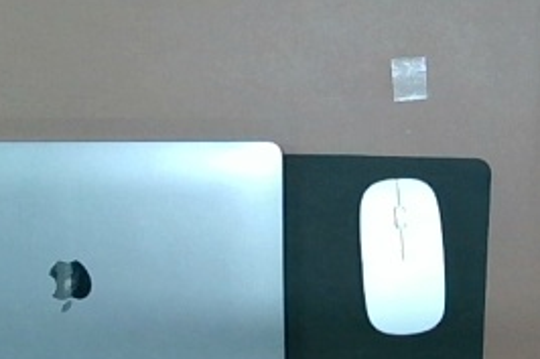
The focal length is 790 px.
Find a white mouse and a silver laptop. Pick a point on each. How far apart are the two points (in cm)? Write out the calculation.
White mouse: pixel (405, 284), depth ≈ 57.3 cm
Silver laptop: pixel (65, 284), depth ≈ 56.5 cm
Gap in the image plane ≈ 24.4 cm
Depth gap = 57.3 - 56.5 = 0.8 cm
Total distance = sqrt(gap in the image plane^2 + depth gap^2) = sqrt(24.4^2 + 0.8^2) = 24.4 cm
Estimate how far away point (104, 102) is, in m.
0.560
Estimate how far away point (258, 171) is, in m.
0.556
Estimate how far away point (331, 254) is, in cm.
57.2
